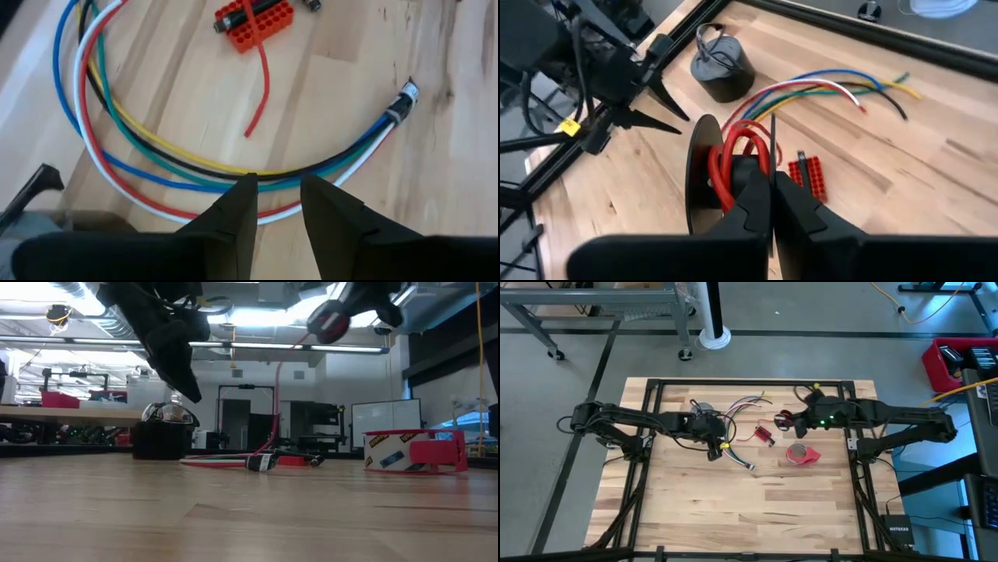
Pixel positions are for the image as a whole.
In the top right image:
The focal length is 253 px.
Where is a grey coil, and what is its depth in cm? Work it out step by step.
Position in the image: (722, 66)
Opposite edges: (696, 37), (746, 93)
Size in the image = √((746 - 696)² + (93 - 37)²) = 75 px
True size ≈ 13.2 cm
Depth = focal length × true size / size in the image = 253 × 13.2 / 75 = 44.5 cm
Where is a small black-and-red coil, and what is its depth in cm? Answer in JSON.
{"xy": [726, 168], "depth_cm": 11.5}
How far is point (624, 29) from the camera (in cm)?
238.0
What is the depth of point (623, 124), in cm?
32.2
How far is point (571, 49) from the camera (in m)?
0.272
